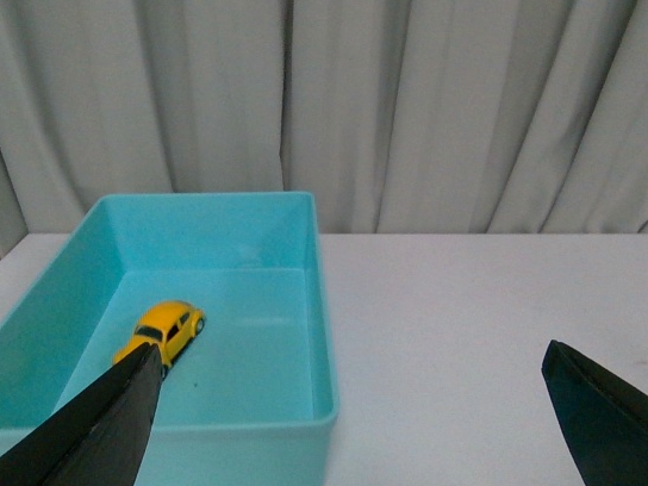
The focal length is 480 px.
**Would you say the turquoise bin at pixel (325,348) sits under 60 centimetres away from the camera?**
yes

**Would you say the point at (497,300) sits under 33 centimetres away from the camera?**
no

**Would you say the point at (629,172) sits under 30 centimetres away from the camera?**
no

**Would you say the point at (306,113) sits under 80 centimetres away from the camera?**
yes

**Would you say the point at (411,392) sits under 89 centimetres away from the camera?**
yes

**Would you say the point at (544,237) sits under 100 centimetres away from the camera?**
yes

